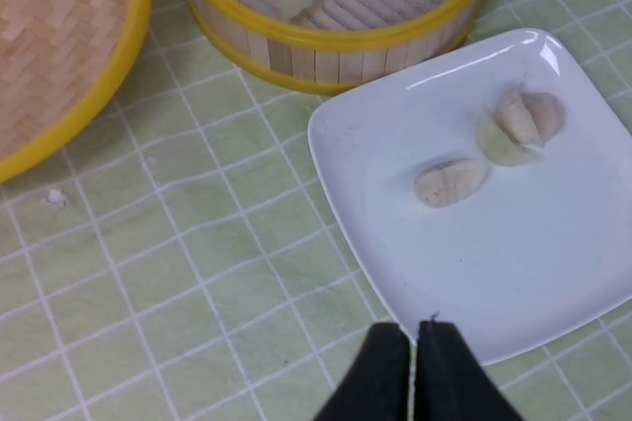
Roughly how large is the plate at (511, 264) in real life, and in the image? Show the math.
True span ≈ 23.6 cm
Edge pixels: (433, 59), (569, 331)
Span in the image = √((569 - 433)² + (331 - 59)²) = 304 px
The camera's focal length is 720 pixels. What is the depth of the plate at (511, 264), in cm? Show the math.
Distance = focal length × true span / span in the image = 720 × 23.6 / 304 = 55.9 cm
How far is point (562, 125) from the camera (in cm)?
58.0
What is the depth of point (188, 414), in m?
0.462
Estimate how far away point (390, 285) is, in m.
0.503
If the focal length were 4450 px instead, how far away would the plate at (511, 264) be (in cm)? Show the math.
Distance = focal length × true span / span in the image = 4450 × 23.6 / 304 = 345.5 cm
